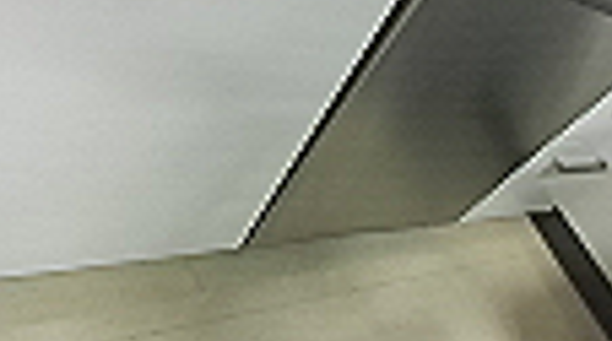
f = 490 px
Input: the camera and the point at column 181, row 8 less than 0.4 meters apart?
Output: nope
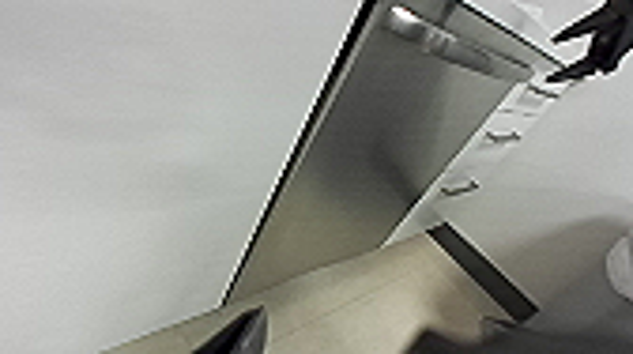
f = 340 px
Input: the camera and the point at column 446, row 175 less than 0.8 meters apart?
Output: nope
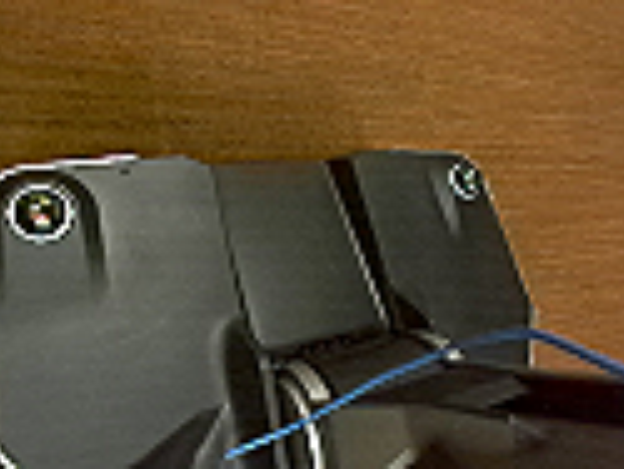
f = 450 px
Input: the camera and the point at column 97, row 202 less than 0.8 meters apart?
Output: yep
